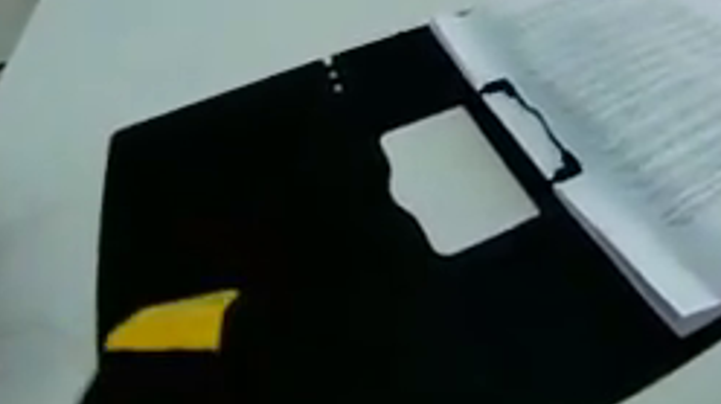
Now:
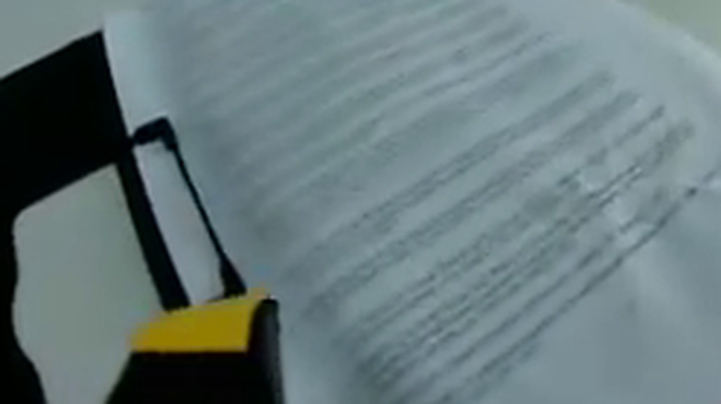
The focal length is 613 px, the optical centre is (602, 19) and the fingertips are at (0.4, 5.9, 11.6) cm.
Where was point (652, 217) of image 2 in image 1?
out of view
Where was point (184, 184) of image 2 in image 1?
[530, 114]
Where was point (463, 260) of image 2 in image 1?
[705, 147]
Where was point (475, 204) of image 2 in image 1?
[712, 122]
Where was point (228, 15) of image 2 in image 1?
[535, 21]
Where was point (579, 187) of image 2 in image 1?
out of view
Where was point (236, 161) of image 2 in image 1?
[568, 101]
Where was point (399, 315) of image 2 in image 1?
[672, 170]
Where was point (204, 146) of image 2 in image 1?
[542, 94]
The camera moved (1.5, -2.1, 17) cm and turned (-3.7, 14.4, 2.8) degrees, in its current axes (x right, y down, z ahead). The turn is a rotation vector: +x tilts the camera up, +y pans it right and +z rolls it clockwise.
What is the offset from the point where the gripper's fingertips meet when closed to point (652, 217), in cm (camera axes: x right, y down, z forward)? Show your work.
In image 1: out of view, so can't triangulate
Estimated depth ≈ 17.7 cm
Right of the camera ≈ 1.5 cm
Down from the camera ≈ 6.0 cm
From the fingertips = (right, down, depth) - fingertips = (1.5, 6.0, 17.7) - (0.4, 5.9, 11.6) = (1.1, 0.1, 6.1) cm
Between the fingers? no
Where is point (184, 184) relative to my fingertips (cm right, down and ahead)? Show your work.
In image 1: (530, 114)
Lens distortion: too large to triangulate
Estimated depth ≈ 16.7 cm
Right of the camera ≈ -14.2 cm
Down from the camera ≈ 5.6 cm
From the fingertips = (right, down, depth) - fingertips = (-14.2, 5.6, 16.7) - (0.4, 5.9, 11.6) = (-14.6, -0.3, 5.1) cm
Between the fingers? no
